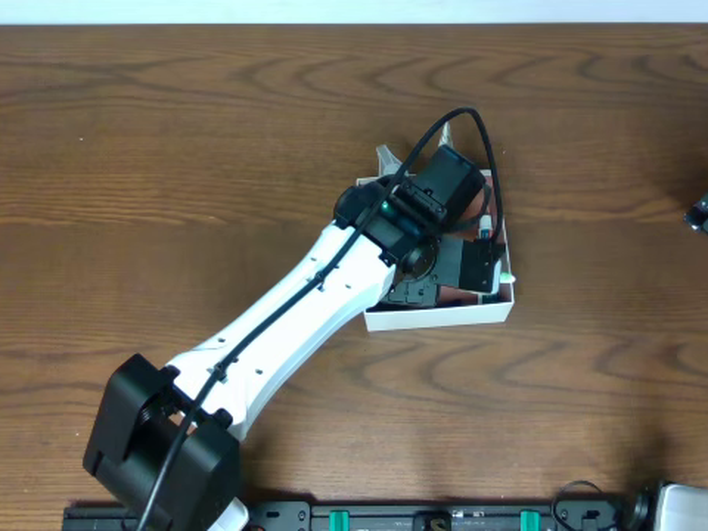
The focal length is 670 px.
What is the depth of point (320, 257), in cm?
50.9
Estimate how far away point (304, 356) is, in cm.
49.9
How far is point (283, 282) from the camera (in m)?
0.49
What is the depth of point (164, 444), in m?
0.47
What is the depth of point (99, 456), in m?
0.46
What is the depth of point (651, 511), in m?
0.70
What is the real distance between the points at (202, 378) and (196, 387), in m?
0.007
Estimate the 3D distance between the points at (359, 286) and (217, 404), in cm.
13.5
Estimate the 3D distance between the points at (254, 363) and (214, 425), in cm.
5.0
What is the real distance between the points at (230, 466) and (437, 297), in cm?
32.9
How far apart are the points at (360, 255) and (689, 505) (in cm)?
39.4
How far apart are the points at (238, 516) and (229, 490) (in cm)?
21.2
